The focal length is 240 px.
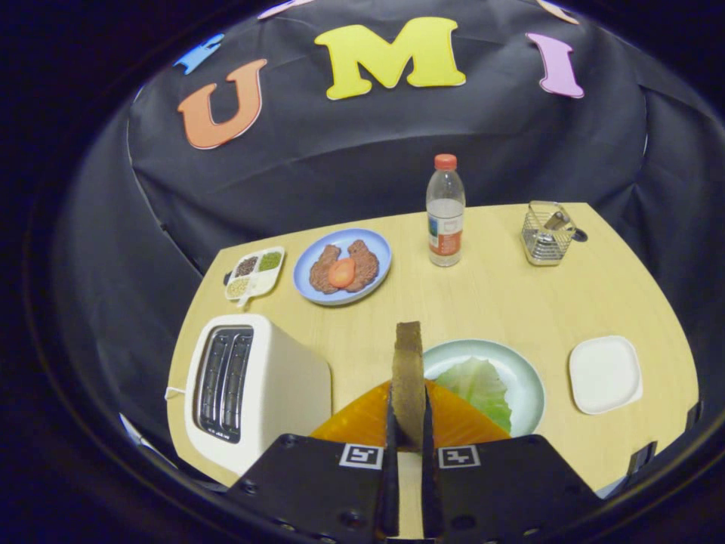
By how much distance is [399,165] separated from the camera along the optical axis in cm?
60.7

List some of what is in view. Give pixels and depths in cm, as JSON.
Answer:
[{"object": "small divided seasoning dish", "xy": [254, 273], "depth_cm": 51.7}, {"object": "leafy greens", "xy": [479, 385], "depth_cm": 24.8}, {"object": "white square tray", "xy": [604, 374], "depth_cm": 18.4}, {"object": "wooden table", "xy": [498, 302], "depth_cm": 35.7}, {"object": "blue plate", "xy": [377, 257], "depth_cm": 49.0}, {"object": "white toaster", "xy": [249, 385], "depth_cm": 17.8}]

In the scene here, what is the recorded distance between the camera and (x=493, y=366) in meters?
0.265

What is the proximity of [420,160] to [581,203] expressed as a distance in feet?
1.754

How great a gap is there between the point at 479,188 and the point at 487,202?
0.065 m

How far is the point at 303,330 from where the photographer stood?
1.345ft

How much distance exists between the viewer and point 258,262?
54.6 cm

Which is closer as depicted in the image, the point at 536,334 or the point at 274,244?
the point at 536,334

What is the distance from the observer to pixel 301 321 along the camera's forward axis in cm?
42.7

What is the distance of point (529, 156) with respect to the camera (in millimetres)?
522

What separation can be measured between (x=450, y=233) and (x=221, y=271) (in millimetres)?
589

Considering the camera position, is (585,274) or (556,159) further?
(556,159)

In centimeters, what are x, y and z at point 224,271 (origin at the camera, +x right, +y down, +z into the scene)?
(-38.6, -0.4, 59.1)

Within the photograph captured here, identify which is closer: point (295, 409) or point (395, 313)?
point (295, 409)

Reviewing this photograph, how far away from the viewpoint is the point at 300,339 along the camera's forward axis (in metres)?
0.397

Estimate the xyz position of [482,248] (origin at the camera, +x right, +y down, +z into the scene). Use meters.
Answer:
(0.248, -0.059, 0.461)

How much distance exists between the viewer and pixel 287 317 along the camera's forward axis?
0.439 m

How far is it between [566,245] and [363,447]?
0.474m
